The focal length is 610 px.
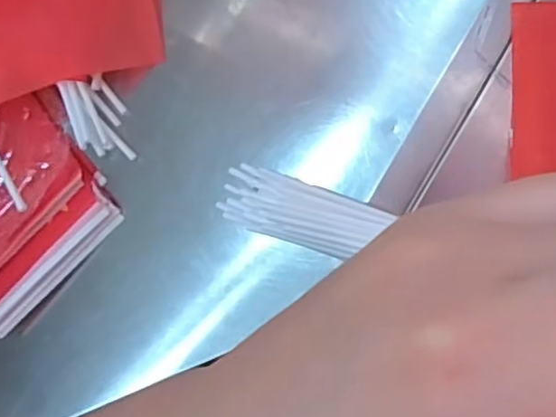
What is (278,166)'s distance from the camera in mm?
468

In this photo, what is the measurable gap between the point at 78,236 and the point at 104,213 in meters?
0.028

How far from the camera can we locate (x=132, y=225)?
524 mm

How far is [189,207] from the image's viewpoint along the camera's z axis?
498 mm

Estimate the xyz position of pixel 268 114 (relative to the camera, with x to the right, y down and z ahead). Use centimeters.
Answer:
(-0.4, -7.5, 48.4)

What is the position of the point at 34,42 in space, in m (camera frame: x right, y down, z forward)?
(-0.192, -0.138, 0.536)

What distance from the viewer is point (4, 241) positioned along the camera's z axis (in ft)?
1.811

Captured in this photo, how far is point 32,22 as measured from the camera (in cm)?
53.6

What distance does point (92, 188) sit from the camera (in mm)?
526

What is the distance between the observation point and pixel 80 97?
1.732 ft

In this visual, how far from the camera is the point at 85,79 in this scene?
1.745ft

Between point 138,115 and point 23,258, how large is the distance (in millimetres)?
147

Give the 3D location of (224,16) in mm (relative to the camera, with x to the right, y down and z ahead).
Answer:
(-40, -155, 497)

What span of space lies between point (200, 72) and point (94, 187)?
12.5cm

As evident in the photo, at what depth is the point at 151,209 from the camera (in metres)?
0.516
